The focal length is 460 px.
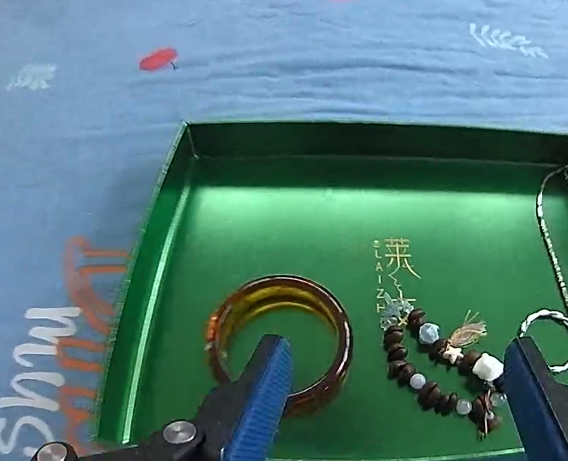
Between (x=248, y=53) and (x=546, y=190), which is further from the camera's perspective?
(x=248, y=53)

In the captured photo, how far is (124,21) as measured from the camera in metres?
0.541

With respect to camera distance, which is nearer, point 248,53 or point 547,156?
point 547,156

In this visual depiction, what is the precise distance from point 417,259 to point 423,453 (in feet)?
0.384

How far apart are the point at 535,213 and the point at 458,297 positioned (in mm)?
93

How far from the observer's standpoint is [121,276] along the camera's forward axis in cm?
28.1

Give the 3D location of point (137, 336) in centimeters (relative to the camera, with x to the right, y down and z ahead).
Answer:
(-8.4, 5.7, 24.0)

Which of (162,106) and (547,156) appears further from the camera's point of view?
(162,106)

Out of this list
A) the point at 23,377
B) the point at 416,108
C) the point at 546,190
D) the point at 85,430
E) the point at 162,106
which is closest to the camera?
the point at 85,430

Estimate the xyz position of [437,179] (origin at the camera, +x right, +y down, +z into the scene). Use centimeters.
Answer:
(10.6, -3.5, 30.2)

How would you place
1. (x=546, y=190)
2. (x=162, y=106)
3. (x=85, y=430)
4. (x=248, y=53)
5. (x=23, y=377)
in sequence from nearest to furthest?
(x=85, y=430) < (x=23, y=377) < (x=546, y=190) < (x=162, y=106) < (x=248, y=53)

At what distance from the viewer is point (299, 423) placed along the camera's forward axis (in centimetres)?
21.2

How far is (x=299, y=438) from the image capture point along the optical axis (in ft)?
0.681

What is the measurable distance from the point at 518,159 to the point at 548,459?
0.918 ft

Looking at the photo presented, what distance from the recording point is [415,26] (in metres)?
0.468

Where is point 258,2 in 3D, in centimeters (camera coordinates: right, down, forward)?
(-4.6, -28.8, 53.4)

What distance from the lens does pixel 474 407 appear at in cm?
20.1

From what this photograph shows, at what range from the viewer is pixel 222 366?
0.222m

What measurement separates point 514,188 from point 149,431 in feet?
0.925

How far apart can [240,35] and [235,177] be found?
9.17 inches

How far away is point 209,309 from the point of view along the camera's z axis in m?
0.259

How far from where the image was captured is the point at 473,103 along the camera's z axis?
371mm

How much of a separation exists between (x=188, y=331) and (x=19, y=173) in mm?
245
